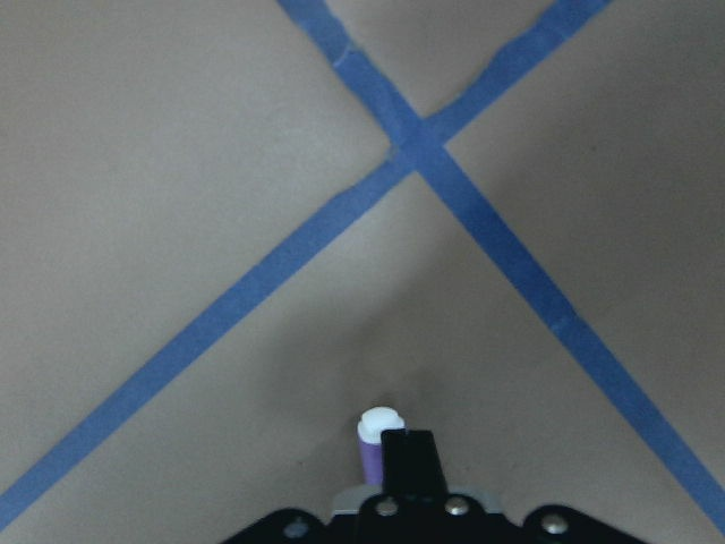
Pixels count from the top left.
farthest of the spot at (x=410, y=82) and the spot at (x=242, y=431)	the spot at (x=242, y=431)
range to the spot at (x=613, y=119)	0.15 m
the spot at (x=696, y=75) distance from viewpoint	0.14 m
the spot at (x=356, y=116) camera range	0.15 m
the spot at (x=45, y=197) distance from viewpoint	0.16 m
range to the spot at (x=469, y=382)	0.17 m
